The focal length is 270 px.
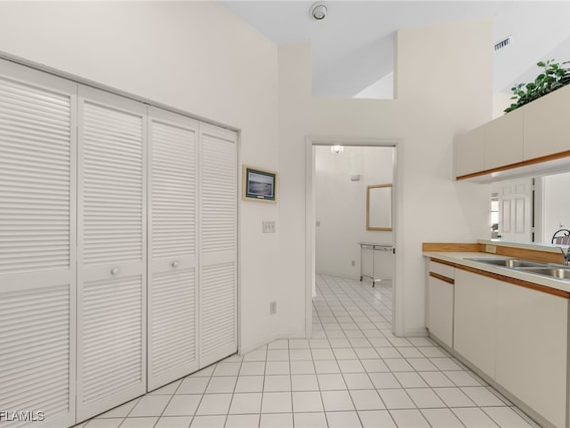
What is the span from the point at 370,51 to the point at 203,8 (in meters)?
1.94

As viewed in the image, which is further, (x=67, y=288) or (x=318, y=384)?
(x=318, y=384)

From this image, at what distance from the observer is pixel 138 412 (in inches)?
69.8

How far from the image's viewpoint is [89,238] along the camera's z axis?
1688mm

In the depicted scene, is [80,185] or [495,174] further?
[495,174]

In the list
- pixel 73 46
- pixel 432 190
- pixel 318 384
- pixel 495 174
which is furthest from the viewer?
pixel 432 190

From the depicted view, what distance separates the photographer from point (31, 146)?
149 centimetres

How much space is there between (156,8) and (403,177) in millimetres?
2572

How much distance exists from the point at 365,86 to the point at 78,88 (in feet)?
12.2

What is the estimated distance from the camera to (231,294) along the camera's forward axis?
2.49 meters

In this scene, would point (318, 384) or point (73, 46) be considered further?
point (318, 384)

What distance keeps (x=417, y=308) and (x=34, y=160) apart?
10.9ft

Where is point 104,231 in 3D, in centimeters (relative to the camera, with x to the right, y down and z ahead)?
(-111, 11, 175)

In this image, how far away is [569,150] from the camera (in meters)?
1.70

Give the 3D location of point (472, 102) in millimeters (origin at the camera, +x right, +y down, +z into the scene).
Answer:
(2013, -1188, 2857)

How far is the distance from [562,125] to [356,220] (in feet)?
13.5

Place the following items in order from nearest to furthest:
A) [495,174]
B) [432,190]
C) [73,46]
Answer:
1. [73,46]
2. [495,174]
3. [432,190]

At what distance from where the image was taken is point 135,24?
1817mm

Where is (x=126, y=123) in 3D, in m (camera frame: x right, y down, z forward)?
(-1.03, -0.60, 1.85)

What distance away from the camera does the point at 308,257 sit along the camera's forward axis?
288cm

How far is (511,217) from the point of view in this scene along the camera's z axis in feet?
9.36

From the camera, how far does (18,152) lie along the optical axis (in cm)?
145

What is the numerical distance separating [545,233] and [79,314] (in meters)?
3.87
